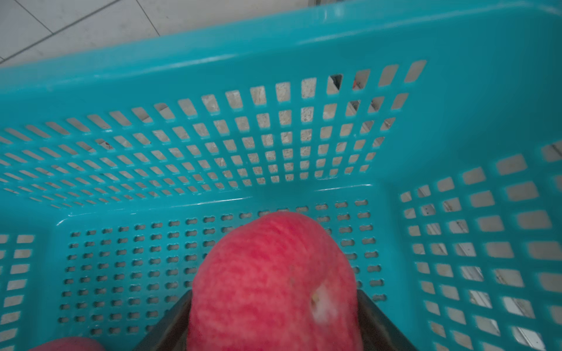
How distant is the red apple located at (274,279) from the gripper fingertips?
1.4 inches.
